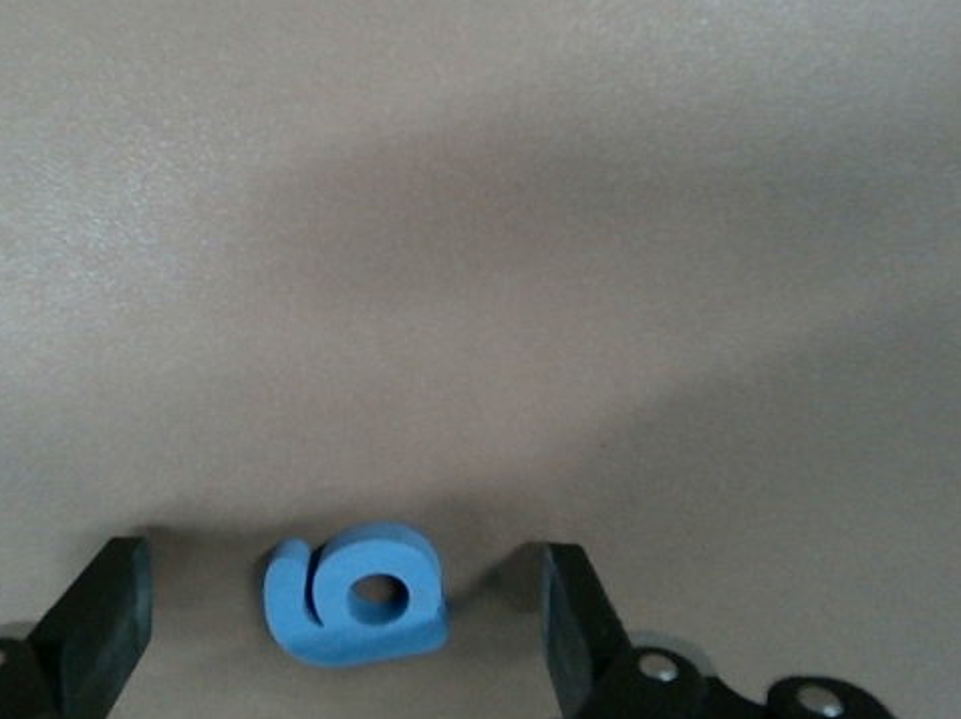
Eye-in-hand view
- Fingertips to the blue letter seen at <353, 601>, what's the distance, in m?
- 0.018 m
